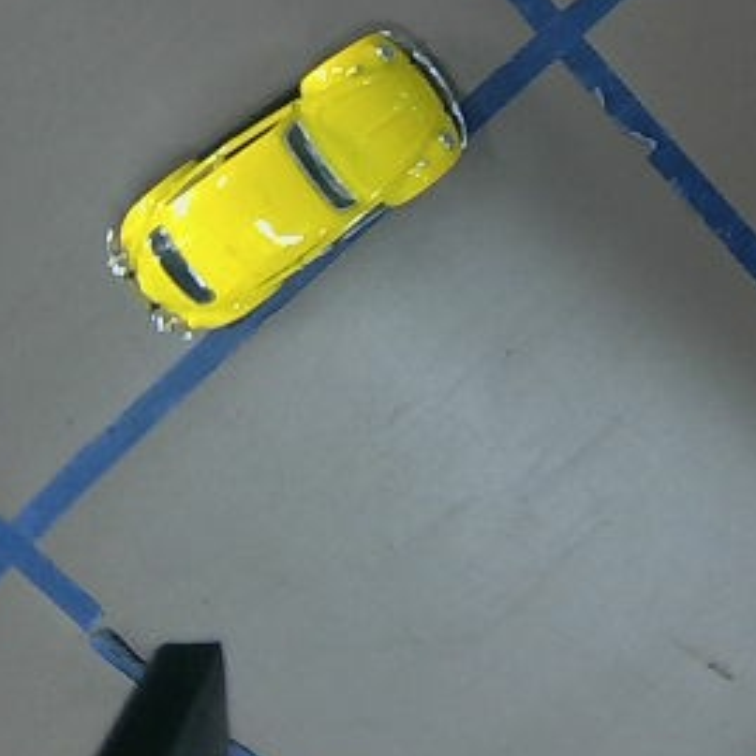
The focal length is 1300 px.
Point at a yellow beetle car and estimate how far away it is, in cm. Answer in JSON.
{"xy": [372, 130], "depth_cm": 37.4}
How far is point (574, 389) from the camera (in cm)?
42.1
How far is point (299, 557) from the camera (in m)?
0.429
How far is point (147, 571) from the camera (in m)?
0.428
